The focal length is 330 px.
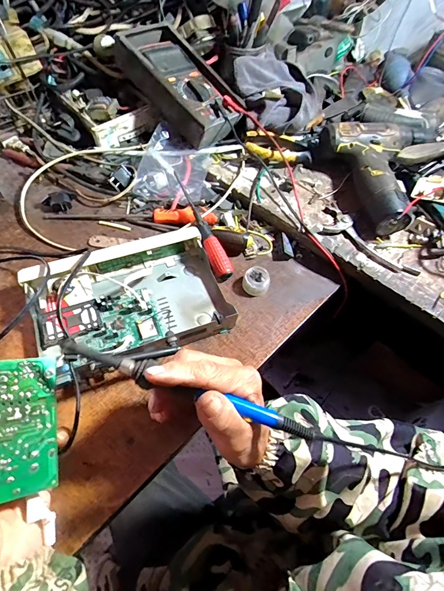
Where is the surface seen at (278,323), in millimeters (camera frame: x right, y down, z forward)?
(71, 36, 412)

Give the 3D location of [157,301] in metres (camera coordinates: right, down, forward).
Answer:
(-0.082, 0.007, 0.414)

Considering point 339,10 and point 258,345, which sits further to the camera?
point 339,10

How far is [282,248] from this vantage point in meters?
0.458

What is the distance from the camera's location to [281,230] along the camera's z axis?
0.485 m

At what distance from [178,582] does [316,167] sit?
24.78 inches

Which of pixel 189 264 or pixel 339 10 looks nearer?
pixel 189 264

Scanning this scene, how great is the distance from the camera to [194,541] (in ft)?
1.461

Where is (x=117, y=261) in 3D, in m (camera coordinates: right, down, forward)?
(-0.135, -0.043, 0.423)

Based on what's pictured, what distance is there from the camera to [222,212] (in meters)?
0.493

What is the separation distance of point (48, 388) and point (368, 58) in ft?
3.738

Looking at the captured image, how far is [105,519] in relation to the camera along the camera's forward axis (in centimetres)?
29.5

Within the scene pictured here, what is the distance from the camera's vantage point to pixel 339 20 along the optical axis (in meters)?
0.742

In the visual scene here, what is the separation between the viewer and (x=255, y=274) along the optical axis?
0.434 meters

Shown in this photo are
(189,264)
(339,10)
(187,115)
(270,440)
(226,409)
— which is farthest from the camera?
(339,10)

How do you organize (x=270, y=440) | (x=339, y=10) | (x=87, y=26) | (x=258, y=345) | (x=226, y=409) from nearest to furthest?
(x=226, y=409) → (x=270, y=440) → (x=258, y=345) → (x=87, y=26) → (x=339, y=10)

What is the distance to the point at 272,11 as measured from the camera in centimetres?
59.0

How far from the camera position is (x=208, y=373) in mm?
251

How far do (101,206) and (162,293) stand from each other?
184mm

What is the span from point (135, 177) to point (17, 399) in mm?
362

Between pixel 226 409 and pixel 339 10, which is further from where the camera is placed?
pixel 339 10

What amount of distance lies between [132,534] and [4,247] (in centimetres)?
47.1

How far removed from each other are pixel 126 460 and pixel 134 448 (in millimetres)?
13
